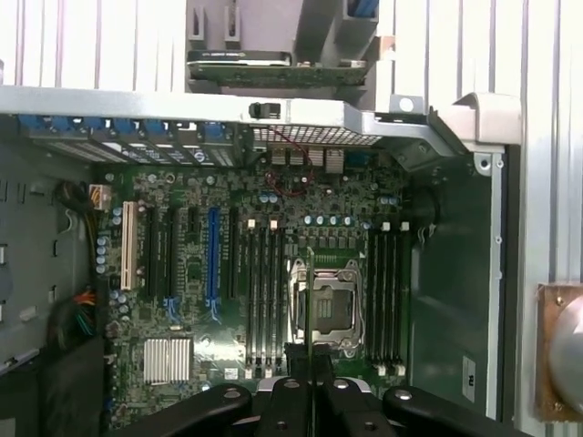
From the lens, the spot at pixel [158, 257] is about 36.1 centimeters away.
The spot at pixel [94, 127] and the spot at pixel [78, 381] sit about 20.4 centimeters from each other.
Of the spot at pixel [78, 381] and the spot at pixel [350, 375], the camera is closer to the spot at pixel [78, 381].
